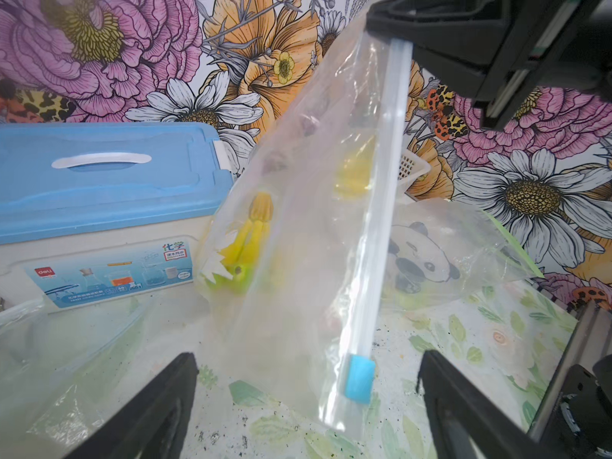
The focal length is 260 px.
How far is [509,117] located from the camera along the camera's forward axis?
0.164m

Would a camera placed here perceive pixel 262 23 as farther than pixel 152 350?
Yes

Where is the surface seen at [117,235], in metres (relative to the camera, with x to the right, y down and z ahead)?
(-0.235, 0.006, 0.327)

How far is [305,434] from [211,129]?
477 mm

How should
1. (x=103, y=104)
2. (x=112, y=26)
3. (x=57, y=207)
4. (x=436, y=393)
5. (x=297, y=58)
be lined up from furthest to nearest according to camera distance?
(x=297, y=58) → (x=103, y=104) → (x=112, y=26) → (x=57, y=207) → (x=436, y=393)

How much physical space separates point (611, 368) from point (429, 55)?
443mm

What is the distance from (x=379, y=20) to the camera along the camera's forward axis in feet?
0.516

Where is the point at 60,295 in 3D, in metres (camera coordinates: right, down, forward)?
(-0.335, 0.084, 0.362)

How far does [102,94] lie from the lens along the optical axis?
1.523 ft

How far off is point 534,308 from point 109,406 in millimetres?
745

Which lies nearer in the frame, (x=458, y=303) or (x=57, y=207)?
(x=57, y=207)

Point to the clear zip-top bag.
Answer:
[310,199]

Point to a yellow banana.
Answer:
(245, 245)

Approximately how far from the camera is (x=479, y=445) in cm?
6.5

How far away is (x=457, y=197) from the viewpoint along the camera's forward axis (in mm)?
747

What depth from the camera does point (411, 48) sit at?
0.508 feet

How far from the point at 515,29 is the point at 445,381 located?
154 mm

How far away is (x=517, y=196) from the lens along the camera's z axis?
0.628 metres

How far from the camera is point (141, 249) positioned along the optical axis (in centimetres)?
35.8

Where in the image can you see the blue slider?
[358, 375]
